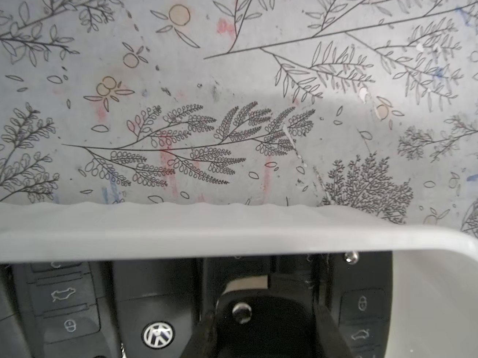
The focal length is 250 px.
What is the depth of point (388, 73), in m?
0.129
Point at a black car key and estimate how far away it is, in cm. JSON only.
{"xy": [68, 314], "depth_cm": 9.9}
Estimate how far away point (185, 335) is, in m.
0.112
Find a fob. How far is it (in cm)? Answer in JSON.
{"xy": [153, 284], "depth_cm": 10.5}
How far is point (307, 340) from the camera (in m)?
0.077
